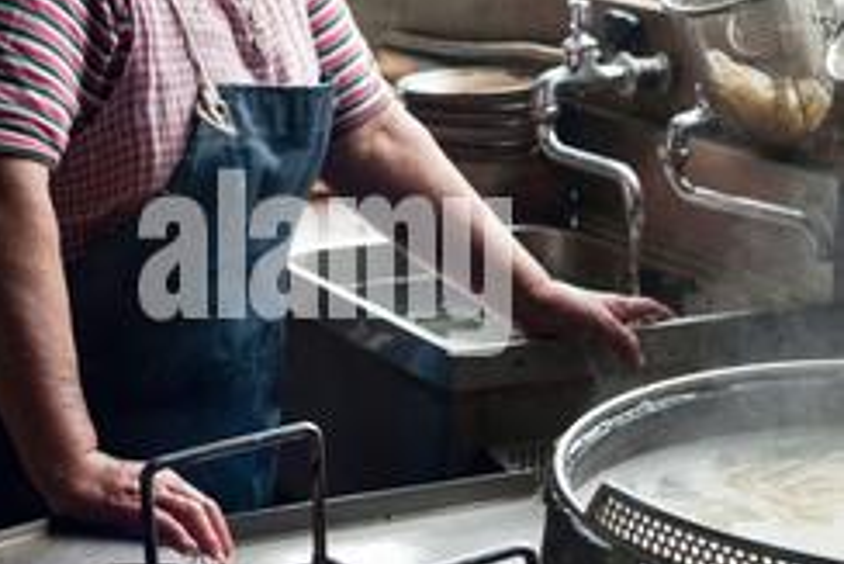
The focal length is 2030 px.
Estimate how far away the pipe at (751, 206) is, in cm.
292.0
